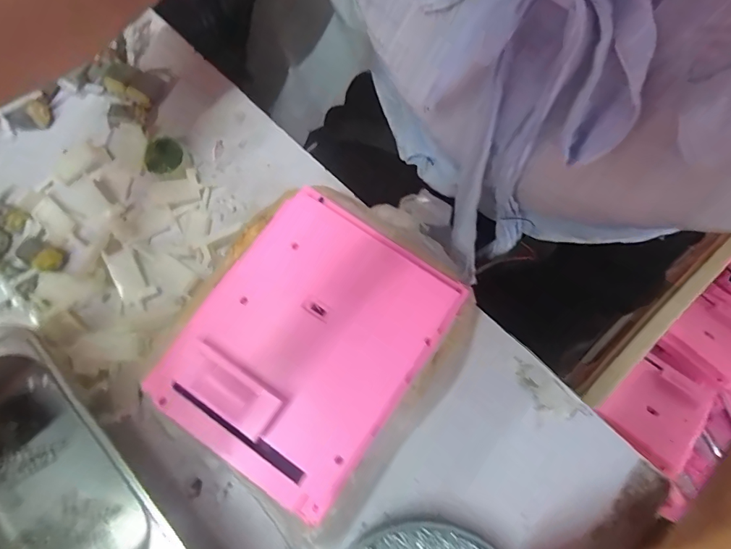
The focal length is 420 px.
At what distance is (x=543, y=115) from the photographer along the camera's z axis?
8.45 inches

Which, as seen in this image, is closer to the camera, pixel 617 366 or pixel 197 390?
pixel 197 390

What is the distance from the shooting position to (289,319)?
24.8 centimetres

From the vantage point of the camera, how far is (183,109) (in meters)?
0.356

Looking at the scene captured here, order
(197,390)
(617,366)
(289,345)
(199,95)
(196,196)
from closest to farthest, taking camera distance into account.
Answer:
(197,390)
(289,345)
(196,196)
(199,95)
(617,366)

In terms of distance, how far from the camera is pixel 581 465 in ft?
0.924

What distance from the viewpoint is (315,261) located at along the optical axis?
10.11 inches

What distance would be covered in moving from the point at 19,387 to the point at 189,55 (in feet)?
0.944

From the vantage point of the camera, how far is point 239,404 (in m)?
0.218

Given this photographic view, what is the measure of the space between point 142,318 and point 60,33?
17.4cm

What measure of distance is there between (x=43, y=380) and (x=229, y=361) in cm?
15.1

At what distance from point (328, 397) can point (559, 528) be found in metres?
0.179

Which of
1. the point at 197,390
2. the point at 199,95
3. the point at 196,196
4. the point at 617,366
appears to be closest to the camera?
the point at 197,390

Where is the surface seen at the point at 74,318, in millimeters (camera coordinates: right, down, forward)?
(-199, 30, 288)

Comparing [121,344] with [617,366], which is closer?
[121,344]

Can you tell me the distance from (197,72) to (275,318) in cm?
24.9

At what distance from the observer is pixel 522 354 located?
11.91 inches

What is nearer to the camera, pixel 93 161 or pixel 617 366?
pixel 93 161

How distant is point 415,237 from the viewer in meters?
0.290

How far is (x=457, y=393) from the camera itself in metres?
0.295

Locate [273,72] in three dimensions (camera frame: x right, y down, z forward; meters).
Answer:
(-0.186, -0.407, 0.849)

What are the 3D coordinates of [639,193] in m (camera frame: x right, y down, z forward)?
(0.148, -0.044, 0.228)
